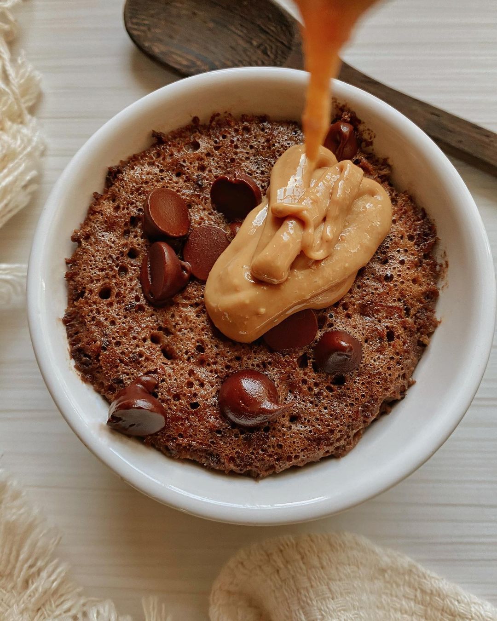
**Question:** How much distance separates the camera from the peanut butter dollop?
A: 10.3 inches B: 6.4 inches
**Answer:** B

**Question:** Guess how far the chocolate mug cake is from the lens.
A: 3.7 inches B: 6.5 inches C: 20.6 inches D: 11.6 inches
**Answer:** B

**Question:** Depth of the white ramekin from the viewer?
A: 6.9 inches B: 14.2 inches C: 1.6 inches D: 3.3 inches
**Answer:** A

**Question:** does the chocolate chip at 250,399 sit further than 20 inches away from the lens
A: Yes B: No
**Answer:** B

